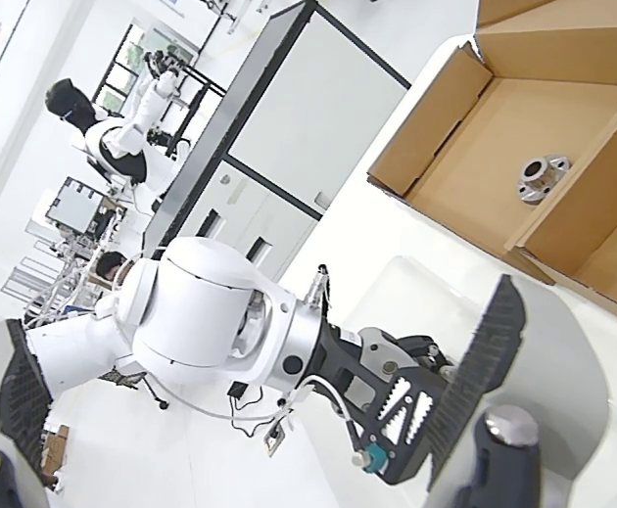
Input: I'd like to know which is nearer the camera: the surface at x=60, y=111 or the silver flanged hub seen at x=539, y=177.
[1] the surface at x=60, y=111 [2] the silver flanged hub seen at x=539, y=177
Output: 2
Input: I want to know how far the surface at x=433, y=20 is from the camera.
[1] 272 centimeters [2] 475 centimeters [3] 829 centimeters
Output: 1
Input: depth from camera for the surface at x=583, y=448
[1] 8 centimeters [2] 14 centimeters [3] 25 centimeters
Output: 1
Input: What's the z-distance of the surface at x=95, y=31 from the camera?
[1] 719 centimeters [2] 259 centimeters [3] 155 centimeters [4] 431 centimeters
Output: 4
